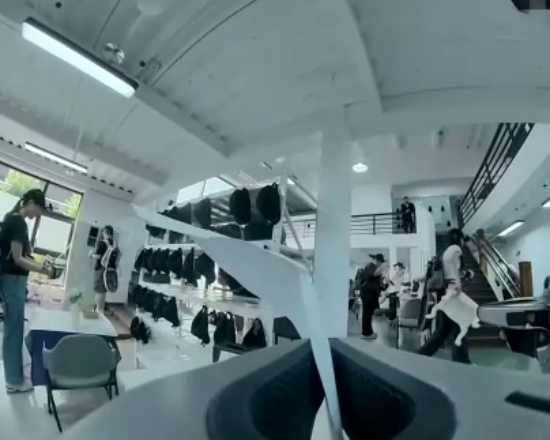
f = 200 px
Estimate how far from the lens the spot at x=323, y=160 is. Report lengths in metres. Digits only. 1.746
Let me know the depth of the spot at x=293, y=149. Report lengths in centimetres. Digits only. 219.8
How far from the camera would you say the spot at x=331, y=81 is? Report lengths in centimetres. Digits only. 157.6
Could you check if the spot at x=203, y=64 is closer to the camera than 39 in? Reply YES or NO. NO.
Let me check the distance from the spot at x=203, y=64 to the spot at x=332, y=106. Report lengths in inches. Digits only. 49.2
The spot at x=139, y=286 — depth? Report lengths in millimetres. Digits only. 2033
